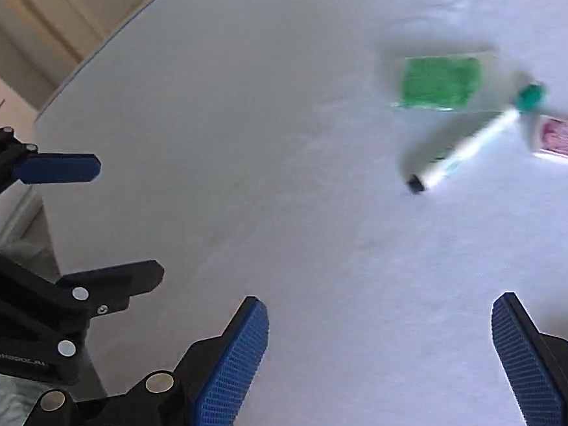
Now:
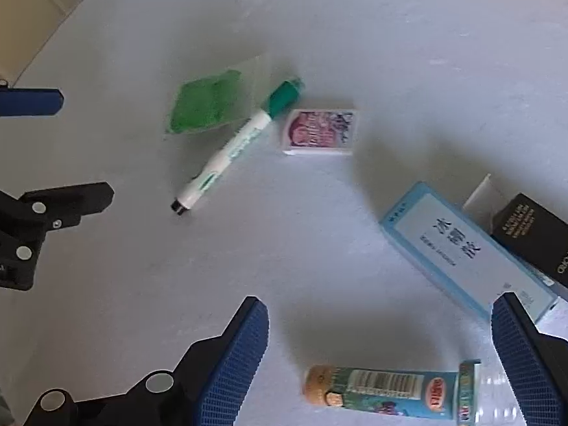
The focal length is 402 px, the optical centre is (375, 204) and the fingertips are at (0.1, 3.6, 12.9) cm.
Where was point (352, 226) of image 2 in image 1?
out of view
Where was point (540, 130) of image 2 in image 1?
out of view
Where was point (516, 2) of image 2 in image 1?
out of view
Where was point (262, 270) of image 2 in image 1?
[513, 265]
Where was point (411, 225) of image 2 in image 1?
out of view
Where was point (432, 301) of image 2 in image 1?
out of view
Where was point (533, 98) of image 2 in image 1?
out of view
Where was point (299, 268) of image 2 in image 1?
[548, 267]
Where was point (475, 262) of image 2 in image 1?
out of view
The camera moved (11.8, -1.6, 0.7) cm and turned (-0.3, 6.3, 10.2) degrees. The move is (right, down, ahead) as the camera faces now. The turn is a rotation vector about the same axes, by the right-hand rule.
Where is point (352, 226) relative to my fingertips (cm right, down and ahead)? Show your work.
Same point in image 1: out of view, so can't triangulate
Depth: about 21.0 cm
Right of the camera = (x - centre x) * depth / focal length = (352 - 375) * 21.0 / 402 = -1.2 cm
Down from the camera = (y - centre y) * depth / focal length = (226 - 204) * 21.0 / 402 = 1.1 cm
Offset = (right, down, depth) - fingertips = (-1.2, 1.1, 21.0) - (0.1, 3.6, 12.9) = (-1.3, -2.5, 8.1) cm
If I closed now, would that point be between the fingertips? no
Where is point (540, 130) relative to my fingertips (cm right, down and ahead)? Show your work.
Same point in image 1: out of view, so can't triangulate
Depth: about 21.3 cm
Right of the camera: about 9.4 cm
Down from the camera: about -4.2 cm
Offset = (right, down, depth) - fingertips = (9.4, -4.2, 21.3) - (0.1, 3.6, 12.9) = (9.3, -7.8, 8.4) cm
If I closed now, would that point be between the fingertips? no
